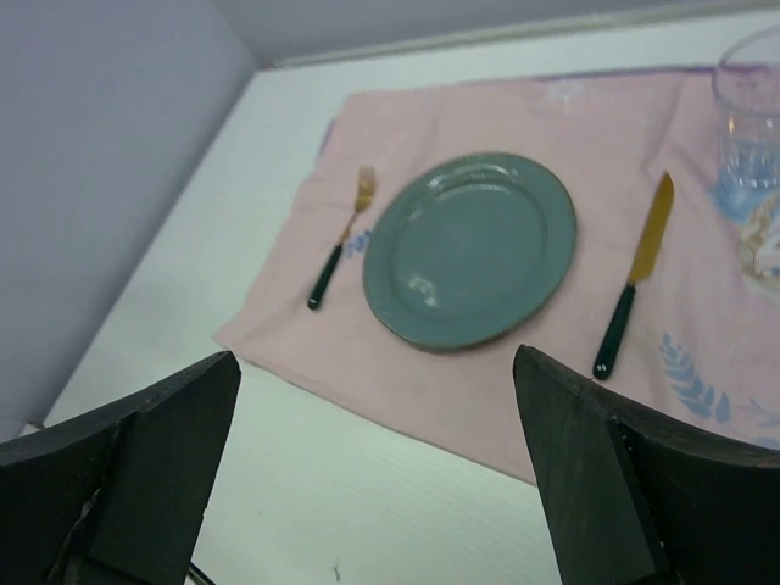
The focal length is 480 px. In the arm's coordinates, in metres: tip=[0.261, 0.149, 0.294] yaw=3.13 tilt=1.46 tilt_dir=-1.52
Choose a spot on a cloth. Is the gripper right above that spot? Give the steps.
Cloth: at (697, 360)
Going straight down, the gripper lands at: (557, 496)
Error right in the picture ≈ 0.116 m
Error up in the picture ≈ 0.081 m
Picture right, in the arm's axes = (cos(yaw), sin(yaw)) = (cos(3.13), sin(3.13)) = (-1.000, 0.012)
Picture up, in the arm's axes = (-sin(yaw), cos(yaw)) = (-0.012, -1.000)
Move = error right × picture right + error up × picture up = 0.116 × (-1.000, 0.012) + 0.081 × (-0.012, -1.000) = (-0.117, -0.080) m
Target = tip + move = (0.261, 0.149) + (-0.117, -0.080) = (0.144, 0.069) m
Length of the move = √((-0.117)² + (-0.080)²) = 0.142 m
Lined up (within 0.02 m)? 0.142 ≥ 0.02, so no
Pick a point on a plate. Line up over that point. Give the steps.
Plate: at (469, 250)
Going straight down, the gripper lands at: (557, 496)
Error right in the picture ≈ -0.041 m
Error up in the picture ≈ 0.234 m
Picture right, in the arm's axes = (cos(yaw), sin(yaw)) = (cos(3.13), sin(3.13)) = (-1.000, 0.012)
Picture up, in the arm's axes = (-sin(yaw), cos(yaw)) = (-0.012, -1.000)
Move = error right × picture right + error up × picture up = -0.041 × (-1.000, 0.012) + 0.234 × (-0.012, -1.000) = (0.038, -0.234) m
Target = tip + move = (0.261, 0.149) + (0.038, -0.234) = (0.299, -0.085) m
Length of the move = √(0.038² + (-0.234)²) = 0.237 m
Lined up before the move (within 0.02 m)? 0.237 ≥ 0.02, so no
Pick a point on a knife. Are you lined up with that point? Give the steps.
Knife: at (651, 238)
Going straight down, the gripper lands at: (557, 496)
Error right in the picture ≈ 0.116 m
Error up in the picture ≈ 0.191 m
Picture right, in the arm's axes = (cos(yaw), sin(yaw)) = (cos(3.13), sin(3.13)) = (-1.000, 0.012)
Picture up, in the arm's axes = (-sin(yaw), cos(yaw)) = (-0.012, -1.000)
Move = error right × picture right + error up × picture up = 0.116 × (-1.000, 0.012) + 0.191 × (-0.012, -1.000) = (-0.118, -0.190) m
Target = tip + move = (0.261, 0.149) + (-0.118, -0.190) = (0.143, -0.041) m
Length of the move = √((-0.118)² + (-0.190)²) = 0.224 m
Lined up (within 0.02 m)? 0.224 ≥ 0.02, so no
